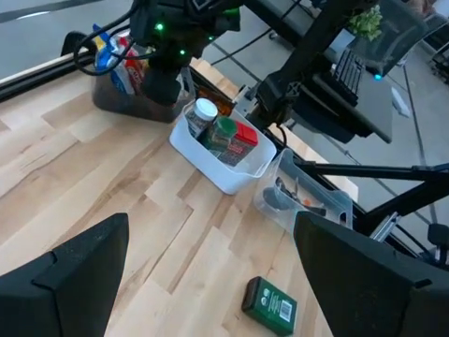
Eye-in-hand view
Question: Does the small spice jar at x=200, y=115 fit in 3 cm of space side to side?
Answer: no

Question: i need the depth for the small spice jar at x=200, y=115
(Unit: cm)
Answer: Around 54.5 cm.

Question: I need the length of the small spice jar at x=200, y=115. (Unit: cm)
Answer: My estimate is 6.5 cm.

